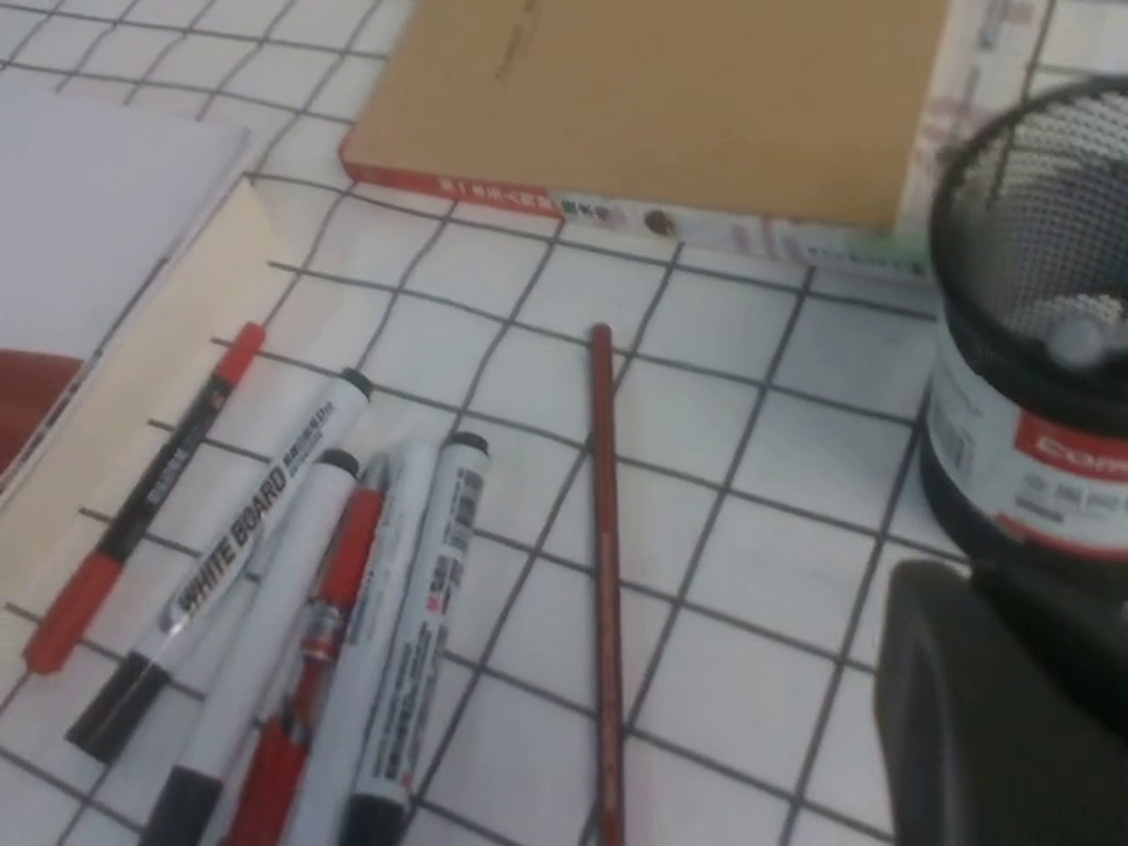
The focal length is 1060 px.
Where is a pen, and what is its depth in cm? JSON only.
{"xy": [92, 582], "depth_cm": 35.3}
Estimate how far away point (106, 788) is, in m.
0.321
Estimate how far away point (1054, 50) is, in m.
0.392
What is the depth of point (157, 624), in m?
0.331
